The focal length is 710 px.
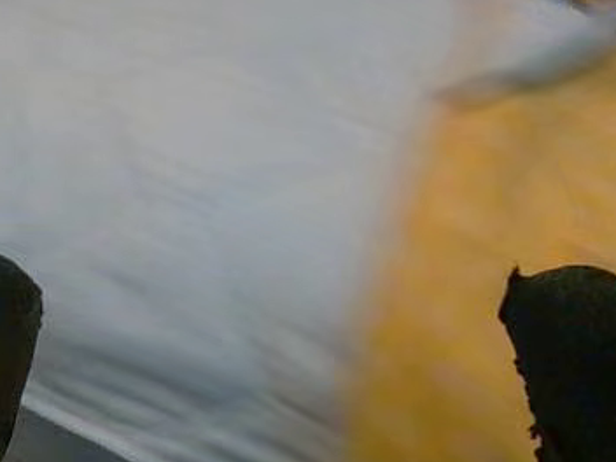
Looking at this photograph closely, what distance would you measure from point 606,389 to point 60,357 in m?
0.300

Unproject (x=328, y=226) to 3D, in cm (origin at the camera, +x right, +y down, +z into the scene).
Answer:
(0.8, -0.2, 32.5)

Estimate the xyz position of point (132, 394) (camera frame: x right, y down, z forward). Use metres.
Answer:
(-0.086, 0.080, 0.335)

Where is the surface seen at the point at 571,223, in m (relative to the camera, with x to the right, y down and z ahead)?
(0.113, -0.003, 0.321)

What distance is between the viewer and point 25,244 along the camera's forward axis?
33.0cm

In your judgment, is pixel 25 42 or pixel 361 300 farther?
pixel 25 42

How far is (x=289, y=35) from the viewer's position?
42.1cm

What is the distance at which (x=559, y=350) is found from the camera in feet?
0.307

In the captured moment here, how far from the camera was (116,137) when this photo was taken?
355mm

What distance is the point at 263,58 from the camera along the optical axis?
402 millimetres

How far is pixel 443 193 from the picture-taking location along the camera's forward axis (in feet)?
1.085

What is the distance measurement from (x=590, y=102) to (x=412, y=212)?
0.115 metres

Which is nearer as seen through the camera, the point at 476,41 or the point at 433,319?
the point at 433,319

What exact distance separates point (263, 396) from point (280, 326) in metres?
0.035

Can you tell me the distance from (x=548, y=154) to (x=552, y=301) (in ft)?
0.858

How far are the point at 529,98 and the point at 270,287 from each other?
0.533 ft

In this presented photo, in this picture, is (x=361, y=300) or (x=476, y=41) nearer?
(x=361, y=300)

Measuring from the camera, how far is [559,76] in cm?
37.8

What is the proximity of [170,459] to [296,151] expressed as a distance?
6.55 inches

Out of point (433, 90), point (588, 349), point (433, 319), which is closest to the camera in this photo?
point (588, 349)

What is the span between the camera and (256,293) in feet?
1.043

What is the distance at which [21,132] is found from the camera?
357 mm

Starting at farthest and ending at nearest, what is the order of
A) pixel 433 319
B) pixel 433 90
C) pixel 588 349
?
pixel 433 90 → pixel 433 319 → pixel 588 349
